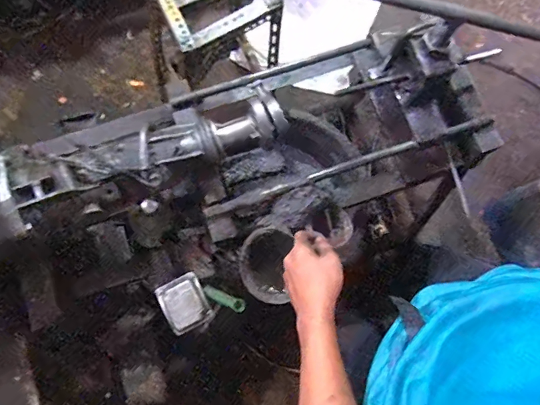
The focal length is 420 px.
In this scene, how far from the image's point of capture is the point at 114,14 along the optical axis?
1.479 m

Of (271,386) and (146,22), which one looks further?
(146,22)

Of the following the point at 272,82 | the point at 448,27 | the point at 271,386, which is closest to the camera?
the point at 448,27

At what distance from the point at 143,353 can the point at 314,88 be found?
101.0 cm

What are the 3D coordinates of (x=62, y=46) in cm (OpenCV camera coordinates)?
(-75.6, -56.8, 153.1)

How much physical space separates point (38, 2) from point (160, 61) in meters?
0.477

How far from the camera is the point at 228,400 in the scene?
127.8 centimetres

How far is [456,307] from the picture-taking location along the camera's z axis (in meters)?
0.431

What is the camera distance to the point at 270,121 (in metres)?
0.651

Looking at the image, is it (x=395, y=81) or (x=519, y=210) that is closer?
(x=395, y=81)

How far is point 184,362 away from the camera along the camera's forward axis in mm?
1233

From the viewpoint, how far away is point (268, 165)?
0.837 m

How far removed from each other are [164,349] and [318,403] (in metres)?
0.886

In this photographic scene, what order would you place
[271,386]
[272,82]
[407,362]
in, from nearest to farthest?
[407,362] < [272,82] < [271,386]

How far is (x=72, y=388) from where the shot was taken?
1210 millimetres

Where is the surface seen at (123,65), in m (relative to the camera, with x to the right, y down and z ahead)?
(-0.541, -0.506, 1.548)

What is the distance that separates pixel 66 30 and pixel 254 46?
68.4 cm

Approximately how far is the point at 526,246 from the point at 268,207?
33.39 inches

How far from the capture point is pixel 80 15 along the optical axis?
4.875ft

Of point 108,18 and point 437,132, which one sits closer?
point 437,132

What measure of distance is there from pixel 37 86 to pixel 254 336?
1203 mm

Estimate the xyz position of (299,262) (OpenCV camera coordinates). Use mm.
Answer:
(40, 79, 558)

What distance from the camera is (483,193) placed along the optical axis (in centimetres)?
127.1
